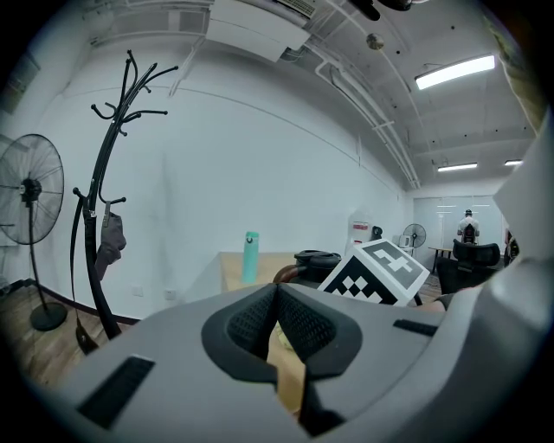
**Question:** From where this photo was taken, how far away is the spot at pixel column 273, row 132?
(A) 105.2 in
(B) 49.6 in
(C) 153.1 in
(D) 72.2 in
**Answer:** (B) 49.6 in

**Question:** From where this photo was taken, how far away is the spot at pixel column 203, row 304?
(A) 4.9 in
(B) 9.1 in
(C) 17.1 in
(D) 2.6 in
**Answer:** (D) 2.6 in

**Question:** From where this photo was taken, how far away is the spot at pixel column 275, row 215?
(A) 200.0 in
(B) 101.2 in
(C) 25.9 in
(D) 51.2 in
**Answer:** (D) 51.2 in

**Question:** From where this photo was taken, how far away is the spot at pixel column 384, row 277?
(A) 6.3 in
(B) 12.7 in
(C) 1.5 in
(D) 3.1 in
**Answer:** (D) 3.1 in

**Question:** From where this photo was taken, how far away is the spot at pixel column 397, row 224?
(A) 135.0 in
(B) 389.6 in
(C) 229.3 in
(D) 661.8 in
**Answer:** (A) 135.0 in

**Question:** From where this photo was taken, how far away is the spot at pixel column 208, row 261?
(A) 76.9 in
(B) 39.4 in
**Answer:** (B) 39.4 in

